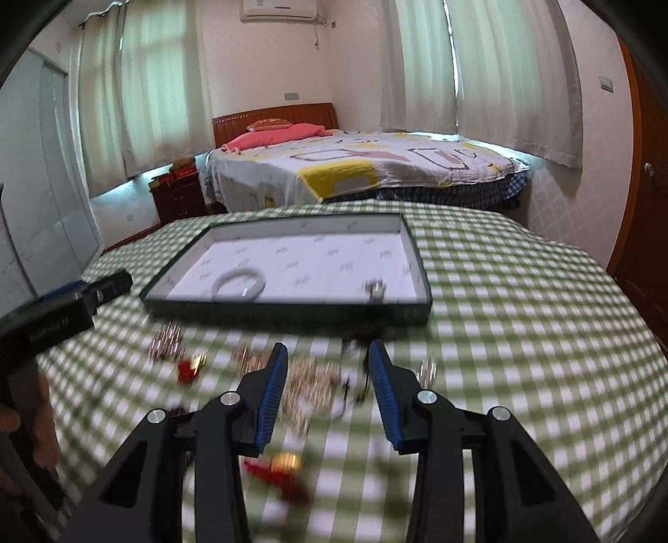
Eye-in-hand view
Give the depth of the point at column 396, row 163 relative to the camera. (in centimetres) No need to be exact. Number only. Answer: 68
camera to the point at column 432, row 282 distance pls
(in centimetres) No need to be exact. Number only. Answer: 28
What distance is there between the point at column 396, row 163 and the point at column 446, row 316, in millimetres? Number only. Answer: 601
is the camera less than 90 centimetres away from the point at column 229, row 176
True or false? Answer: false
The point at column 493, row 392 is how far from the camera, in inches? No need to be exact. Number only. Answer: 6
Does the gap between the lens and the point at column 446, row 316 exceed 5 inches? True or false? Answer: true
